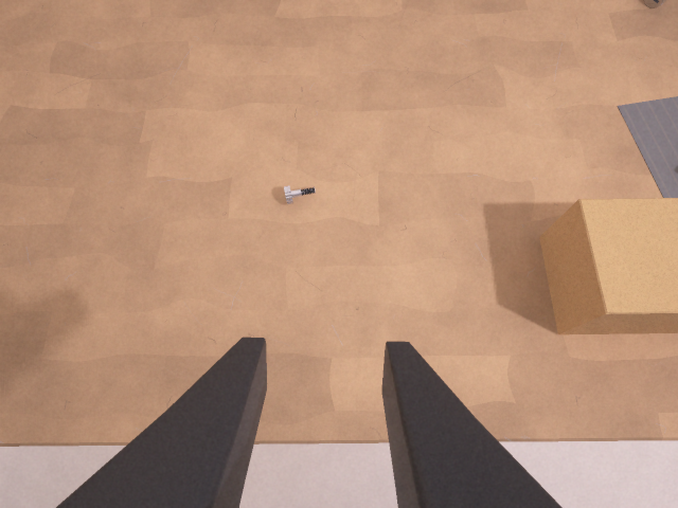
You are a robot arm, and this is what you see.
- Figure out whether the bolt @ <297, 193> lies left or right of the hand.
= left
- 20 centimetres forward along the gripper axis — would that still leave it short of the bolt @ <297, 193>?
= yes
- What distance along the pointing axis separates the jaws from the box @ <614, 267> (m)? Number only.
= 0.149
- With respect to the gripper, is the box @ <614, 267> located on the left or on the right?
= right
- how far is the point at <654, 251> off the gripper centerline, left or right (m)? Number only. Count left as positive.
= -0.199
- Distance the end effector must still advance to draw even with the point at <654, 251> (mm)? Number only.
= 156
